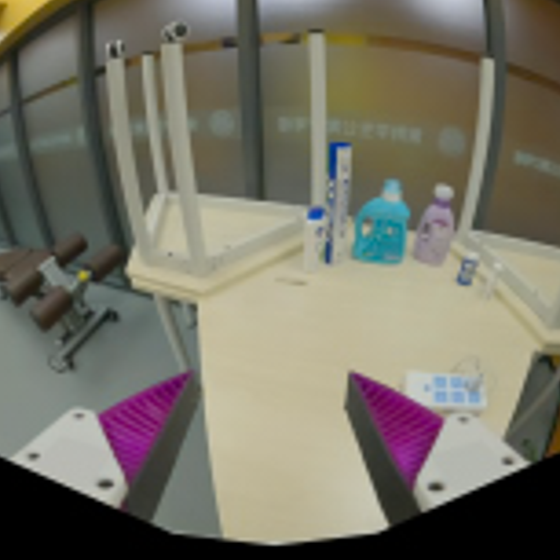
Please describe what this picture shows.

The picture shows a robotic gripper facing a pale table that holds several bottles, a tall blue and white box and a white power strip, with frosted glass panels behind it and exercise equipment to the left.

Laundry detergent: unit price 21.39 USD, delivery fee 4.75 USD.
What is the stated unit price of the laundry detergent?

The stated unit price of the laundry detergent is 21.39 USD.

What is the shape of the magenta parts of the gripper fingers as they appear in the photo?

The magenta parts appear roughly triangular.

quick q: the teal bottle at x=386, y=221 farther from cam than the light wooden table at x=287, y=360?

yes

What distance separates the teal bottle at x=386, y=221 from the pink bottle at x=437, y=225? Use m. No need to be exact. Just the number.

0.18

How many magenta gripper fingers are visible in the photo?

There are two magenta gripper fingers visible.

